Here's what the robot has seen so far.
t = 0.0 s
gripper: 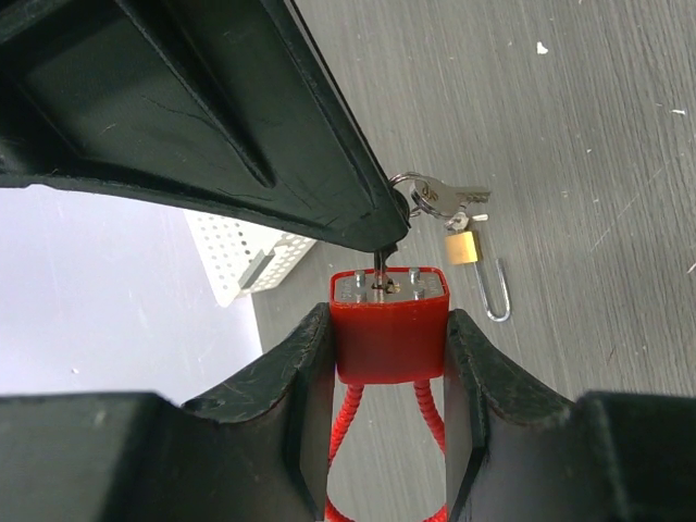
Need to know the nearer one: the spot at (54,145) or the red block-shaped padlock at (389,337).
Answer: The spot at (54,145).
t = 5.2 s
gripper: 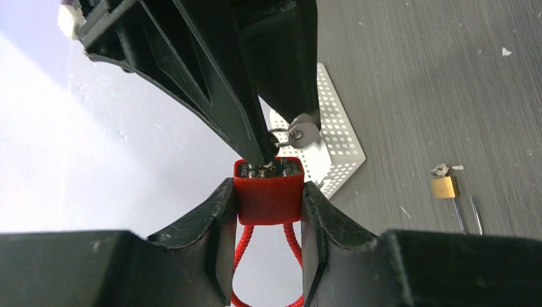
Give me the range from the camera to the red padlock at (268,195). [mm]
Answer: 128 millimeters.
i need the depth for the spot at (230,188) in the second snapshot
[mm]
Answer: 127 millimeters.
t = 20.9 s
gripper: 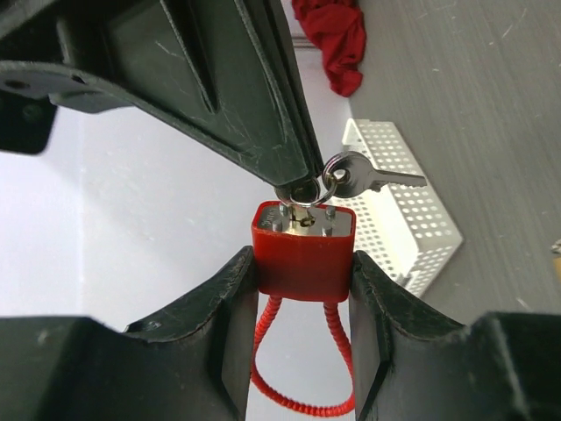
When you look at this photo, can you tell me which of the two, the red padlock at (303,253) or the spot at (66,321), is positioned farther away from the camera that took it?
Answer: The red padlock at (303,253).
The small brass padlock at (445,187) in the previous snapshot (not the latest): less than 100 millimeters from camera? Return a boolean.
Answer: False
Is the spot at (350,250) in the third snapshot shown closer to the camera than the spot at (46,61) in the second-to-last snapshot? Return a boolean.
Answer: True
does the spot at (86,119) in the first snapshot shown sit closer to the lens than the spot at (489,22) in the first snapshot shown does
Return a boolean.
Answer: True
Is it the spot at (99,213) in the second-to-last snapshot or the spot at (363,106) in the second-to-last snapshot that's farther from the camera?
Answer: The spot at (99,213) in the second-to-last snapshot.
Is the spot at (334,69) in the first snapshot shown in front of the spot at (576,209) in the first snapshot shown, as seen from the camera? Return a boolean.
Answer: False
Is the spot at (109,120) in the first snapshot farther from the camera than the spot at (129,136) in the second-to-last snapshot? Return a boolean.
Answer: False
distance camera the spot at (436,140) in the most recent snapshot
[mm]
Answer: 550 millimeters.
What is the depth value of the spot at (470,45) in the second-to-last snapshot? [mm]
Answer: 316 millimeters.
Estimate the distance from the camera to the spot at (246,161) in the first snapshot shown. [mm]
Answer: 107 millimeters.
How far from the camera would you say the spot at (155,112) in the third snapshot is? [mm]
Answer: 120 millimeters.
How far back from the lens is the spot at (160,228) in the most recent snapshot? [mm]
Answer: 745 millimeters.
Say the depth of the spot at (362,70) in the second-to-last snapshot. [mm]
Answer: 505 millimeters.
